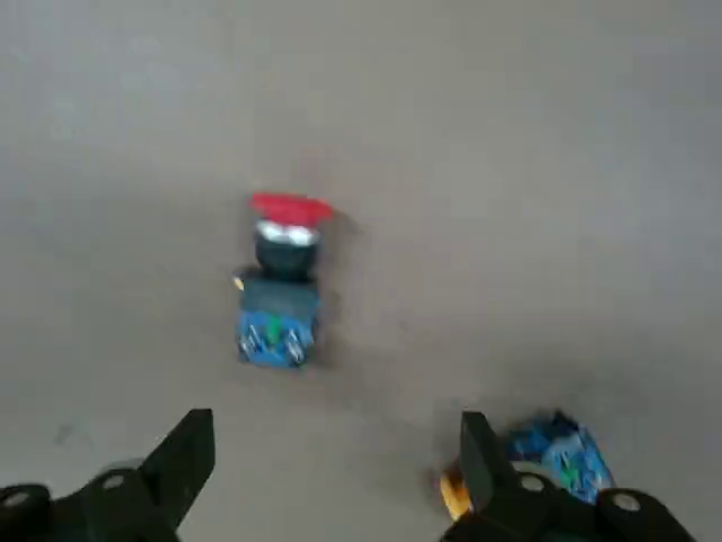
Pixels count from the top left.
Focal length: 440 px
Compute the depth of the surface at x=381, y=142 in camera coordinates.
0.207 m

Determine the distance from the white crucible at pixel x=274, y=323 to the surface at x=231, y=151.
I can't tell, because I don't see any white crucible.

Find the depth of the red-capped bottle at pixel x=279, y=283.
0.204 m

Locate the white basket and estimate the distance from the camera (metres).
I'd need a view that shows the white basket, and this one doesn't.

